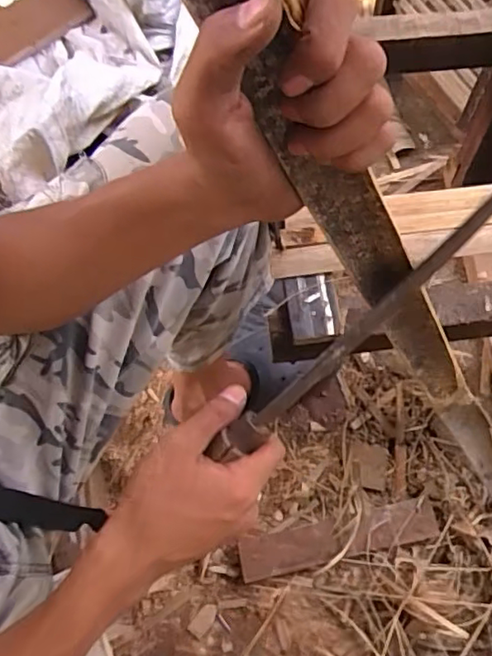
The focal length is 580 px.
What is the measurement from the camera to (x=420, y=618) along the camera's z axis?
0.726m

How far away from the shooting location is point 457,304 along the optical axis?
0.572 metres

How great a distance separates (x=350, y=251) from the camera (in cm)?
34.6

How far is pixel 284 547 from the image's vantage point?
0.781m

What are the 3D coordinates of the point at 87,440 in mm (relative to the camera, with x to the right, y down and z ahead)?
(-140, 101, 535)

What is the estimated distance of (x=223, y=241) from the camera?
0.499 meters

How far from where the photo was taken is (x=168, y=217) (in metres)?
0.324

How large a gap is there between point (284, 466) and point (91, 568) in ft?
1.841

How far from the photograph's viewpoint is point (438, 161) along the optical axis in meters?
1.045

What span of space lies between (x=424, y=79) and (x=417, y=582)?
872 millimetres

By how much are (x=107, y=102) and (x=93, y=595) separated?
2.591ft

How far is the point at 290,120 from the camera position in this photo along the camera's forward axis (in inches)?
10.52

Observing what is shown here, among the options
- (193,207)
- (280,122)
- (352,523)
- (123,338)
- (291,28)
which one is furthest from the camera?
(352,523)

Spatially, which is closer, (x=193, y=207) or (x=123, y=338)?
(x=193, y=207)

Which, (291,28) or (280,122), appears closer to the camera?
(291,28)

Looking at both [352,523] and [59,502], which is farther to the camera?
[352,523]

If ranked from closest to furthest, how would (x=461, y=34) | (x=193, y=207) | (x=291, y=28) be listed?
(x=291, y=28), (x=193, y=207), (x=461, y=34)

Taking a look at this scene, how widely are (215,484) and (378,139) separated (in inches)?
8.76

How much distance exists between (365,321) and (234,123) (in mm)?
160

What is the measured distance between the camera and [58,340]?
484mm

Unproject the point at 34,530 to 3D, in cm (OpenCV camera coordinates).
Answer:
(-17.7, 17.1, 50.8)

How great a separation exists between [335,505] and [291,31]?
728 mm

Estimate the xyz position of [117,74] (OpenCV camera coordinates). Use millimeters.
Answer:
(-199, -398, 947)
